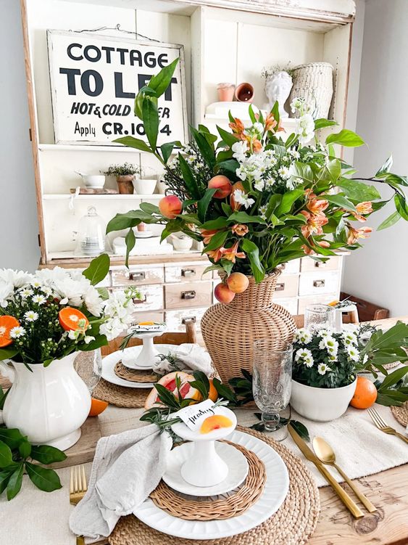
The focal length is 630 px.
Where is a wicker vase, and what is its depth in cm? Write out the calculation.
Position in the image: (245, 326)
Endpoints: (213, 363), (278, 271)
Apparent size = sqrt((278 - 213)^2 + (363 - 271)^2) = 113 px
True size: about 25.4 cm
Depth = focal length * true size / apparent size = 630 * 25.4 / 113 = 141.6 cm
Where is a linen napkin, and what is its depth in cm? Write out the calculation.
Position in the image: (120, 479)
Endpoints: (80, 534), (158, 428)
Apparent size = sqrt((158 - 80)^2 + (534 - 428)^2) = 132 px
True size: about 23.2 cm
Depth = focal length * true size / apparent size = 630 * 23.2 / 132 = 110.7 cm
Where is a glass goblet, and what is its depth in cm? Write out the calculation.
Position in the image: (272, 383)
Endpoints: (269, 339), (275, 438)
Apparent size = sqrt((275 - 269)^2 + (438 - 339)^2) = 99 px
True size: about 20.3 cm
Depth = focal length * true size / apparent size = 630 * 20.3 / 99 = 129.2 cm
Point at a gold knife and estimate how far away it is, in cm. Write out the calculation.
Position in the image: (326, 474)
Endpoints: (288, 426), (360, 517)
Apparent size = sqrt((360 - 288)^2 + (517 - 426)^2) = 116 px
True size: about 21.3 cm
Depth = focal length * true size / apparent size = 630 * 21.3 / 116 = 115.7 cm
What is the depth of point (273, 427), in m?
1.326
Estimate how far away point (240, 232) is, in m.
1.281
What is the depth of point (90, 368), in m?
1.344
